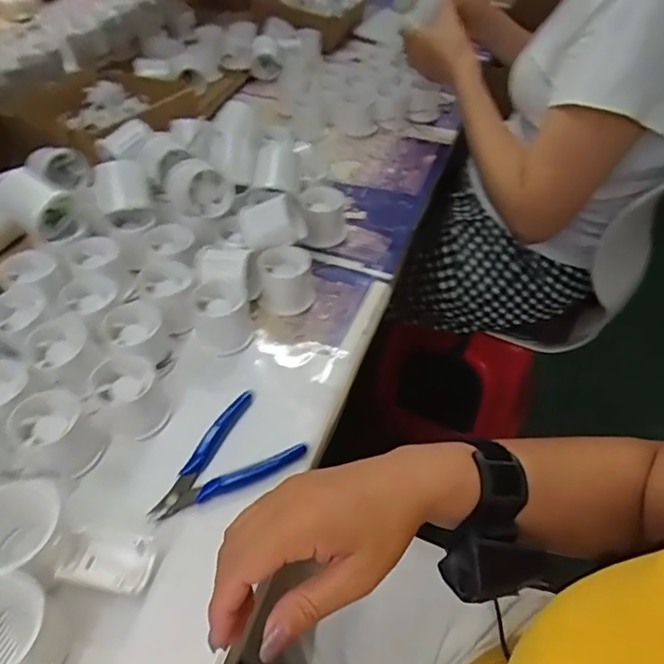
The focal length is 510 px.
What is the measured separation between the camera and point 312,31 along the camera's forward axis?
979mm

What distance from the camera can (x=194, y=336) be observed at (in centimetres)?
50.3

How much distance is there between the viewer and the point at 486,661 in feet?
1.243

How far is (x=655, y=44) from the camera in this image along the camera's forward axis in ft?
2.221

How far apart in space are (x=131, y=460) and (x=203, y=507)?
0.081m

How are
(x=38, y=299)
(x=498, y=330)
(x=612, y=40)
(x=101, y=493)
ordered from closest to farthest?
(x=101, y=493), (x=38, y=299), (x=612, y=40), (x=498, y=330)

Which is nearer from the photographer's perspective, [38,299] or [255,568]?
[255,568]

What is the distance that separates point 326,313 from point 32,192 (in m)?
0.317

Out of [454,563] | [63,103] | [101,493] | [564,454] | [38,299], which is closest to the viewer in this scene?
[454,563]

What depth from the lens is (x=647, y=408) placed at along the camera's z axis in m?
1.536

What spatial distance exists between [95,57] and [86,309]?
699 millimetres

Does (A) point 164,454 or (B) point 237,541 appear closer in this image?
(B) point 237,541

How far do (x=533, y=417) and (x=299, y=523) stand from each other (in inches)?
59.97

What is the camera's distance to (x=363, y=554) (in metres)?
0.269

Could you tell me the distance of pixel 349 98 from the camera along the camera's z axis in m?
0.814

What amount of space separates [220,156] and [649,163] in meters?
0.518

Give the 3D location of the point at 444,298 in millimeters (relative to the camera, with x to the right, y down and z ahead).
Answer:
(184, -55, 839)

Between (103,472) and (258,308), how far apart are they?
211 mm

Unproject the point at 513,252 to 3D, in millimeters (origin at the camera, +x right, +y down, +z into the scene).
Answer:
(278, -122, 789)

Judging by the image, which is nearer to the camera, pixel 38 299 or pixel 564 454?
pixel 564 454

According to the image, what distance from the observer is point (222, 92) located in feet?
2.804

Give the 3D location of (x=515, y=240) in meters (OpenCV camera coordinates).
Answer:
(0.279, -0.139, 0.781)

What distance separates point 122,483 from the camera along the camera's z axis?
1.340 ft
